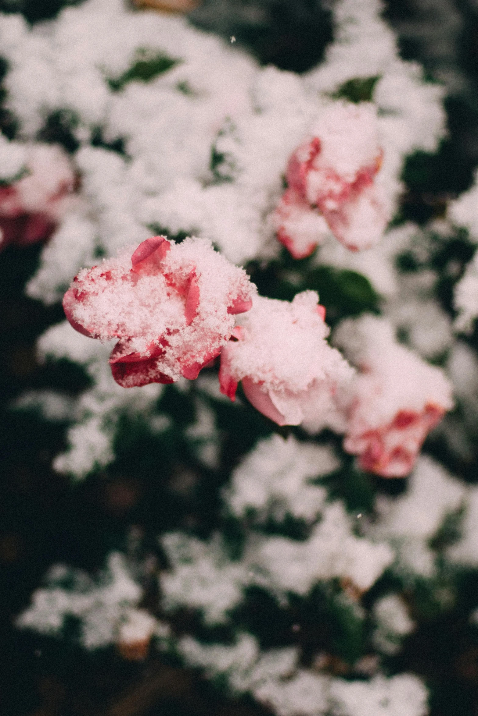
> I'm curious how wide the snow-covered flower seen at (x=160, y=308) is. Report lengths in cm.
I'd say 5.9 centimeters.
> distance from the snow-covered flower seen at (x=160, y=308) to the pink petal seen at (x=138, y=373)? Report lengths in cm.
That's roughly 2.3 centimeters.
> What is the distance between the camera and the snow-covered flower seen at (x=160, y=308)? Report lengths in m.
0.179 meters.
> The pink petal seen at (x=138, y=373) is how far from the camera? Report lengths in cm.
It's about 18.0 centimeters away.
